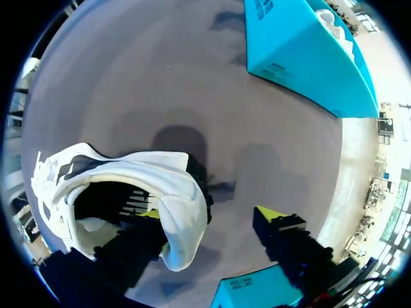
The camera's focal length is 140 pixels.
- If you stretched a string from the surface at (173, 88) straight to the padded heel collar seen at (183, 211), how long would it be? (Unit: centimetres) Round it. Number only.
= 15
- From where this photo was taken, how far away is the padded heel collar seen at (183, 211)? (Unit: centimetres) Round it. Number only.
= 7
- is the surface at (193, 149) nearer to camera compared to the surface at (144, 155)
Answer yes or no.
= No.
